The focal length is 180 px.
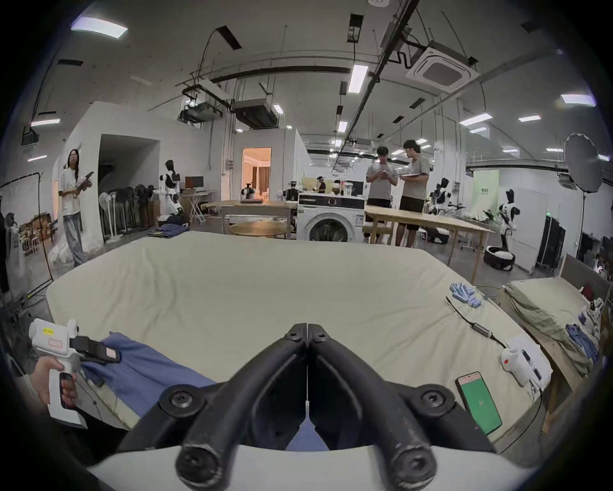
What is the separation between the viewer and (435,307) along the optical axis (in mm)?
483

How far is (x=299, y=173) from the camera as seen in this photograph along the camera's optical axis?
720.3 cm

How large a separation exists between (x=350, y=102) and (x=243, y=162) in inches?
216.90

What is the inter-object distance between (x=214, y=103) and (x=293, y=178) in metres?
3.954

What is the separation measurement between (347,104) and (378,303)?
364.13 inches

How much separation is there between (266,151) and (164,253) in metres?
6.463

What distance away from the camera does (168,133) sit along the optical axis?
11.525 ft

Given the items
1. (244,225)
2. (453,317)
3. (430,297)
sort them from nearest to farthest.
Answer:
1. (453,317)
2. (430,297)
3. (244,225)

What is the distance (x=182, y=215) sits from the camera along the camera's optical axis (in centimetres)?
324.9

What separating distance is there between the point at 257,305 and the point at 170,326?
0.247 metres

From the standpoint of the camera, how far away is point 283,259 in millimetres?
841

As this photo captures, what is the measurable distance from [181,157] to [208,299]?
5930mm

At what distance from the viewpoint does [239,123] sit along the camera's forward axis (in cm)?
569.1

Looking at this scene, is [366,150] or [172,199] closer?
[172,199]

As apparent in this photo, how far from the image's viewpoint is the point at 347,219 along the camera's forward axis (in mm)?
1543

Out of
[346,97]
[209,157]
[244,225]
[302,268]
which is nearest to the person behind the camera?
[302,268]

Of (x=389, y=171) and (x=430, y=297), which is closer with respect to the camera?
(x=430, y=297)

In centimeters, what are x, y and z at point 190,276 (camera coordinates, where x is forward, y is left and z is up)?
(58.9, 43.7, -11.4)

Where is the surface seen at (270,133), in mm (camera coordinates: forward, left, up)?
(5694, 1317, 4072)

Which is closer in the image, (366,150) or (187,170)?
(187,170)

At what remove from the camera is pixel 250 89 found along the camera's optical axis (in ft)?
17.454

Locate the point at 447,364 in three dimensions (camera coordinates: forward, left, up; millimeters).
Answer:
(265, -314, -266)

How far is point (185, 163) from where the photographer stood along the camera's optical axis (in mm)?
4523
